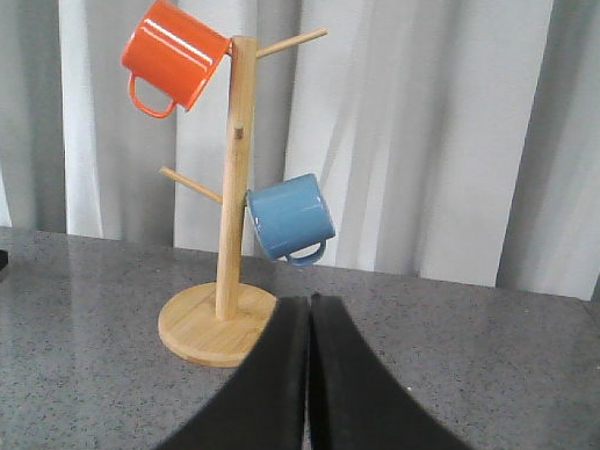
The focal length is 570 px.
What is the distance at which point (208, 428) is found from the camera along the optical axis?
0.070 metres

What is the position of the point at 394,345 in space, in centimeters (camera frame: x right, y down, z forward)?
(9.7, 12.3, 59.5)

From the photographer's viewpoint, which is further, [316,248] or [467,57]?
[316,248]

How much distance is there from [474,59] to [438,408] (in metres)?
0.358

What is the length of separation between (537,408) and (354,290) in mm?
232

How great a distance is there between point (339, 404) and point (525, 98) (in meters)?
0.607

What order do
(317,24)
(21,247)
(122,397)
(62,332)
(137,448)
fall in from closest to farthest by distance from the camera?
(137,448), (122,397), (62,332), (317,24), (21,247)

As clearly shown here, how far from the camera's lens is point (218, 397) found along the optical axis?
78mm

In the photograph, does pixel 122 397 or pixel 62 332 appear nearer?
pixel 122 397

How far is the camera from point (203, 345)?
21.58 inches

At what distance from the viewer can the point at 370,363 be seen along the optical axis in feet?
0.284

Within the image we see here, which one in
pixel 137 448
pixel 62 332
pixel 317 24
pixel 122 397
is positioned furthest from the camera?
pixel 317 24

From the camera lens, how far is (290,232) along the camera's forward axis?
520 millimetres

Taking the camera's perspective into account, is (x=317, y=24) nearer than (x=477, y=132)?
Yes

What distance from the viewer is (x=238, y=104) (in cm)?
48.3

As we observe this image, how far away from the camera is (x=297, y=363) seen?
0.087 meters

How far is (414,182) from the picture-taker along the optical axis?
695 millimetres

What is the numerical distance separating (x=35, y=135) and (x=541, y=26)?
598mm

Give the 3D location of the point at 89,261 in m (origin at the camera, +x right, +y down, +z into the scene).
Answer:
(-0.247, 0.043, 0.680)

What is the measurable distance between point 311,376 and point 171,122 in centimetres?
64.6

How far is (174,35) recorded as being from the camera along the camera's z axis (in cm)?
44.6

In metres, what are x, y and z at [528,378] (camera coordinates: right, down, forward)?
(0.225, 0.151, 0.570)

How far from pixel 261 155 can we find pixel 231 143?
19.9 cm
